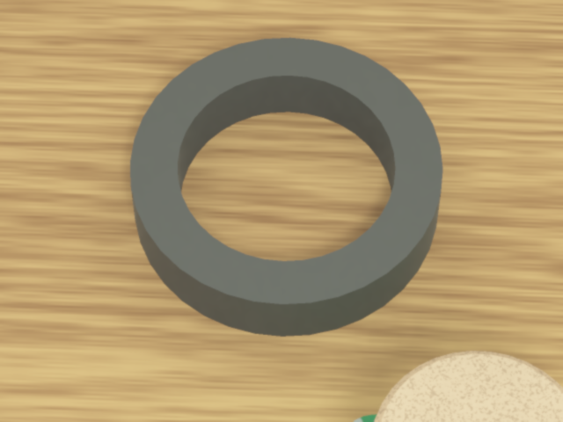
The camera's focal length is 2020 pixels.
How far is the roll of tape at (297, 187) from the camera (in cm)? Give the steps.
Actual size: about 10.7 cm
Opposite edges: (131, 187), (441, 187)
Apparent size = 441 - 131 = 310 px
Depth = focal length * actual size / apparent size = 2020 * 10.7 / 310 = 69.7 cm
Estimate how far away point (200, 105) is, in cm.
71.7
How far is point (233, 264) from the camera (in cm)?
68.5
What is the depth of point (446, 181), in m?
0.73
